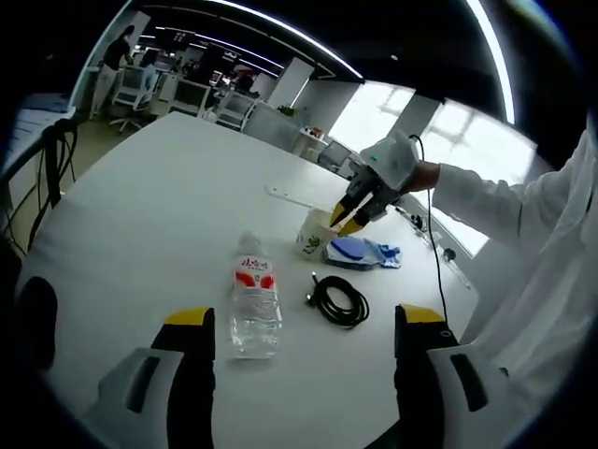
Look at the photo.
If a robot cleared objects in order of distance from the camera, farthest first, would the small plastic bottle at 256,320 be cleared before the thin white strip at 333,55? No.
With one ping from a sonar on the camera, would it pick up the echo off the thin white strip after the one off the small plastic bottle at 256,320? Yes.
